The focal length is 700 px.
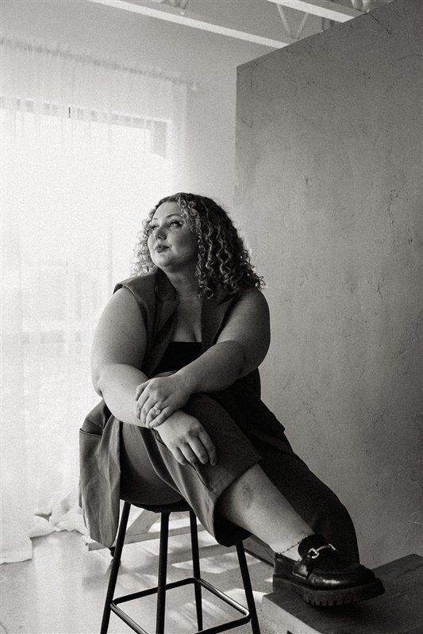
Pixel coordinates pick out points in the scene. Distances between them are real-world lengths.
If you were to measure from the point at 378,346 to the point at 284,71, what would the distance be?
47.6 inches

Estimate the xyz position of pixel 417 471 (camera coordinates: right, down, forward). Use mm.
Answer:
(709, 532, 2389)

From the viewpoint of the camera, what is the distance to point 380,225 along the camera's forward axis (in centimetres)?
246

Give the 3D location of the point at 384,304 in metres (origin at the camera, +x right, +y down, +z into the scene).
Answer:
(0.61, -0.05, 2.47)

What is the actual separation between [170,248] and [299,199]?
81 centimetres

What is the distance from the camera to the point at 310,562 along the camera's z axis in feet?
4.90

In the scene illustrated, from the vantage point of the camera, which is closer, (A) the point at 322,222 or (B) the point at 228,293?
(B) the point at 228,293

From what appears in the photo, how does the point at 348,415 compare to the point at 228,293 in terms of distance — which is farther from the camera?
the point at 348,415

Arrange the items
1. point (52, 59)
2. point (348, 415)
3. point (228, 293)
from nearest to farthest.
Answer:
point (228, 293) < point (348, 415) < point (52, 59)

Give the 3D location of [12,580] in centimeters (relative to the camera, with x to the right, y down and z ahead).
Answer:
(-82, 108, 285)

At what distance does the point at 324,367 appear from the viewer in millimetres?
2723

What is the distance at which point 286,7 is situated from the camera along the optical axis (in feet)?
13.1

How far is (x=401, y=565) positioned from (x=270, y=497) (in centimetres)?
39

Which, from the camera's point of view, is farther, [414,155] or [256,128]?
[256,128]

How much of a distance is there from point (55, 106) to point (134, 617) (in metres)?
2.38

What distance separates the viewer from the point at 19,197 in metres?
3.37

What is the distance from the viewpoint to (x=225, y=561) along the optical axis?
3096 mm

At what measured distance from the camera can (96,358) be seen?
201 centimetres

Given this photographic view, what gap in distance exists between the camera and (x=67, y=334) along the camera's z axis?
139 inches

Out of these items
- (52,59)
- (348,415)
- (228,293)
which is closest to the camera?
(228,293)

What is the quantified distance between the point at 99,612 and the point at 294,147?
1.95 m

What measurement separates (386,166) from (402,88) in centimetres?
26

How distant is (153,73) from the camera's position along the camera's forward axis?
12.3ft
